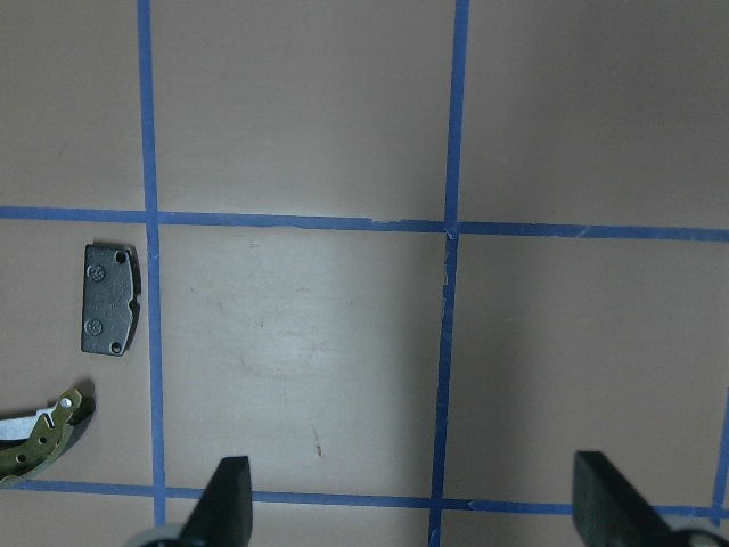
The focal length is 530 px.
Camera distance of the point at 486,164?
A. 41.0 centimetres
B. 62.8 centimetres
A
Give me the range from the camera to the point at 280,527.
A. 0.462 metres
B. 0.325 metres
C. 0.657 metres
A
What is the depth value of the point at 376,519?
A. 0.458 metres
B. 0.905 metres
A
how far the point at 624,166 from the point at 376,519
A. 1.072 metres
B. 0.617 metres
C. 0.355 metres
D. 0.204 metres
C
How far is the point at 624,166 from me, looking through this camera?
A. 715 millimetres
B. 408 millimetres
B
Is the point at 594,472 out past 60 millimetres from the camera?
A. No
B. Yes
B
